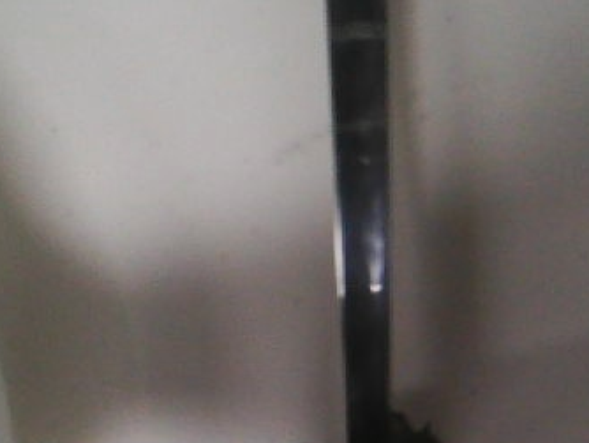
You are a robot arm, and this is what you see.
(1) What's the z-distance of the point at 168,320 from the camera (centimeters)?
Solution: 12.8 cm.
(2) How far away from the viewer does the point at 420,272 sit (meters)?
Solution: 0.121 m.
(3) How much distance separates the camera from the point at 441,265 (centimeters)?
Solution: 12.1 cm.
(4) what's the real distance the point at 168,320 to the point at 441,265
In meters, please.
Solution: 0.041 m.
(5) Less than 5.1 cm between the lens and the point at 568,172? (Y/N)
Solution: N.
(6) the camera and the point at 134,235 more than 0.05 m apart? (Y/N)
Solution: Y.
